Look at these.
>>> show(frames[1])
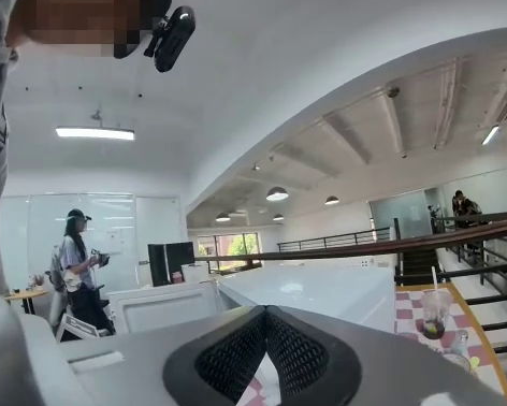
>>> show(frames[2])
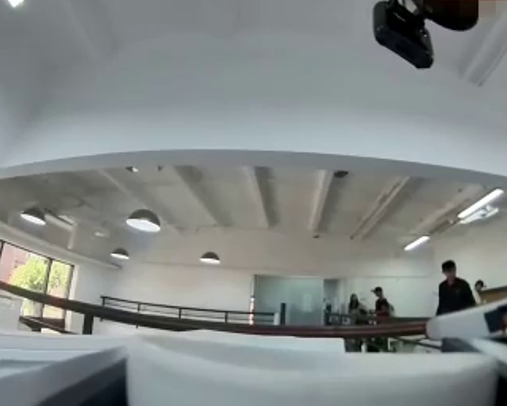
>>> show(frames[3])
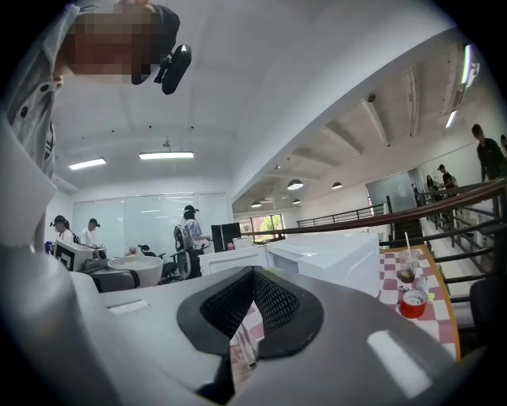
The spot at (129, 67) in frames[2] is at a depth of 7.7ft.
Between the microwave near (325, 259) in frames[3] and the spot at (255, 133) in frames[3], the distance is 8.2ft.
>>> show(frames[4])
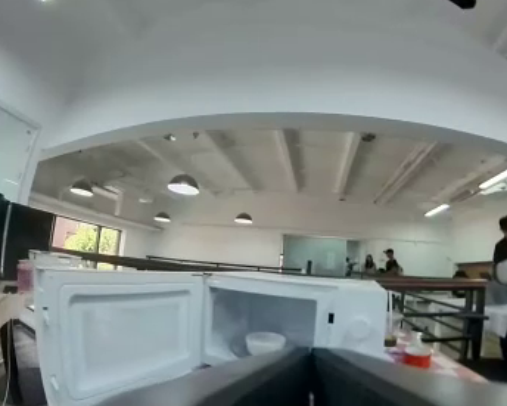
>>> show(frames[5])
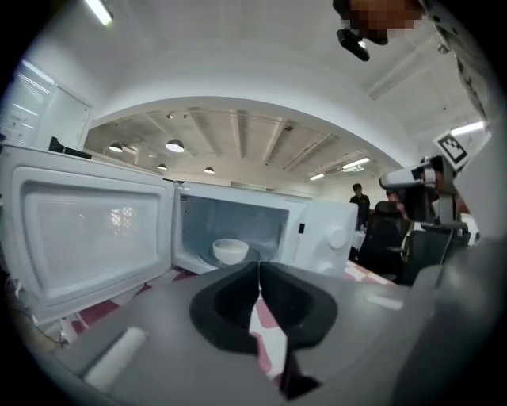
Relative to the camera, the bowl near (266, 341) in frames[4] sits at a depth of 1.6ft.
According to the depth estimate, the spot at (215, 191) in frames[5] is 0.9ft from the camera.
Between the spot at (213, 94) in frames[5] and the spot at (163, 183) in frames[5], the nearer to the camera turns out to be the spot at (163, 183) in frames[5].
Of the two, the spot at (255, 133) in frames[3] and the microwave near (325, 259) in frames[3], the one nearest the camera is the microwave near (325, 259) in frames[3].
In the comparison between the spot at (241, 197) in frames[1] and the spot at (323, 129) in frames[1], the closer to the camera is the spot at (323, 129) in frames[1].
